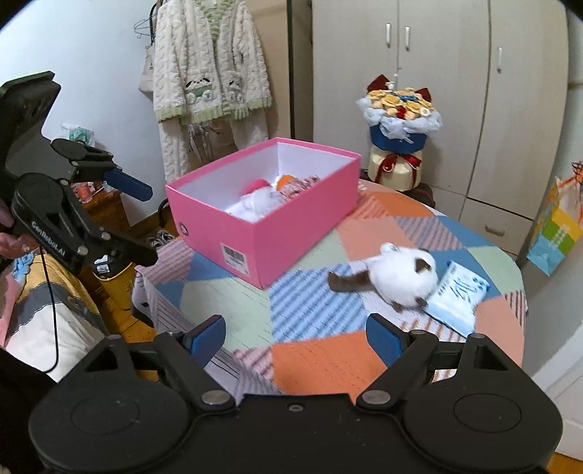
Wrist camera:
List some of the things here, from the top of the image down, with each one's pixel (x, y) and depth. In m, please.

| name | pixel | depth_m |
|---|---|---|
| white knit cardigan | [209, 64] | 0.865 |
| pink cardboard box | [258, 253] | 0.321 |
| white plush toy | [403, 277] | 0.304 |
| yellow trash bin | [119, 286] | 1.050 |
| blue white tissue pack | [455, 299] | 0.313 |

